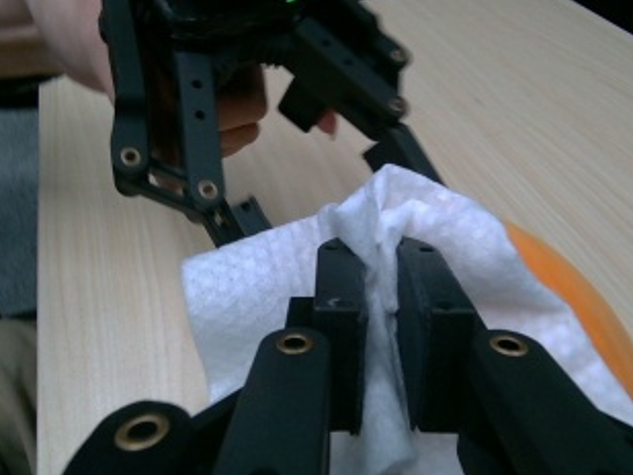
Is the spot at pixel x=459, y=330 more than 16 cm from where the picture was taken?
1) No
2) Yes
1
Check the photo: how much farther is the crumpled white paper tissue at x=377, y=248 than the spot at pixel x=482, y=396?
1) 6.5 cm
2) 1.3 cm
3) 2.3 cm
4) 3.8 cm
4
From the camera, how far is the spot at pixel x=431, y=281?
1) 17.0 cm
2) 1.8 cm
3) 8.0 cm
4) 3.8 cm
3
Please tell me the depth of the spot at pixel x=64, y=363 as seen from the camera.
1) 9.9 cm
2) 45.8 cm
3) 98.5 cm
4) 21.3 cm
4
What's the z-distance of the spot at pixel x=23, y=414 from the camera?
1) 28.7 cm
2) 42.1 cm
1
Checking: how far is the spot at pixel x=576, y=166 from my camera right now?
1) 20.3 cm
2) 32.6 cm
2
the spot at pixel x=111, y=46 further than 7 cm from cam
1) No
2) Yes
2
